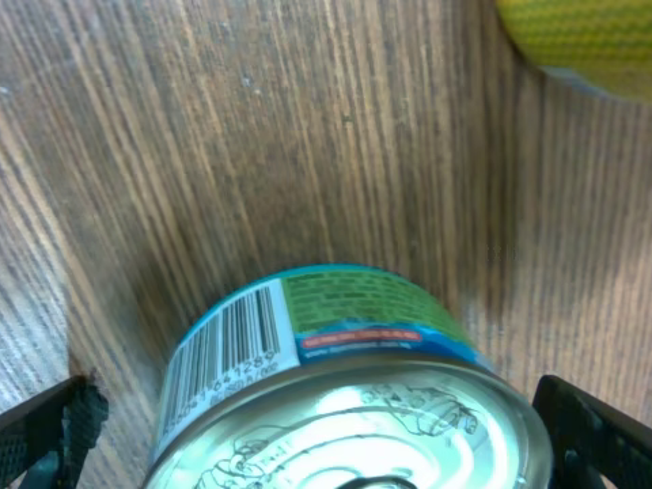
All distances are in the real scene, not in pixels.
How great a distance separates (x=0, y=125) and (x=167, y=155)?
0.088 ft

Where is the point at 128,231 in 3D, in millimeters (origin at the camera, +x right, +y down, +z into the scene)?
(-38, -2, 83)

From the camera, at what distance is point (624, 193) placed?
0.105 metres

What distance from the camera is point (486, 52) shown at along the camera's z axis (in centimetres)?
8.3

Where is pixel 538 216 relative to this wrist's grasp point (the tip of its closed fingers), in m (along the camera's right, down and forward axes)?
(0.053, -0.040, 0.007)

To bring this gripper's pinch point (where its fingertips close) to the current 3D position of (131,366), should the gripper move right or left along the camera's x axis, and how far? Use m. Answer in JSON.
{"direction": "left", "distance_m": 0.039}

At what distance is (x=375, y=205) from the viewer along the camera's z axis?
9.2cm

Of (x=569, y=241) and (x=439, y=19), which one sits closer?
(x=439, y=19)

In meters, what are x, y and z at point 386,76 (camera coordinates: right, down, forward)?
(0.011, -0.031, 0.081)

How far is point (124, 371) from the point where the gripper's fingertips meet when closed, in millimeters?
41

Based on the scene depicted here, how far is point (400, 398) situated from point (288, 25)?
0.213ft

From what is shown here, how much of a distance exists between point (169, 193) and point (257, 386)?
0.039m

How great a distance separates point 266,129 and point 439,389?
5.4 centimetres

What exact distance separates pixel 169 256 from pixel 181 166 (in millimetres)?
19

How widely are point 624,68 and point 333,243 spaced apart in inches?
2.22

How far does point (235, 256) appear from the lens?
90 mm

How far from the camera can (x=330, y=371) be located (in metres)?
0.067

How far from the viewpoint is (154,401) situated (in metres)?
0.101

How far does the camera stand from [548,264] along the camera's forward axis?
0.357 ft

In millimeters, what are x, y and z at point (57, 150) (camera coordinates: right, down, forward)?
(-47, -16, 74)

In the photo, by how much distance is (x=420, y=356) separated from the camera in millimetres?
70

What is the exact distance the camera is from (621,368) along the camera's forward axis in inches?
5.21

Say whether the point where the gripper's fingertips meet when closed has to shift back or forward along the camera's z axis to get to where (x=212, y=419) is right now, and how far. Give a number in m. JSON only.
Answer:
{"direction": "back", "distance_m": 0.029}

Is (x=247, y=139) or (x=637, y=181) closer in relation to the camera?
(x=247, y=139)
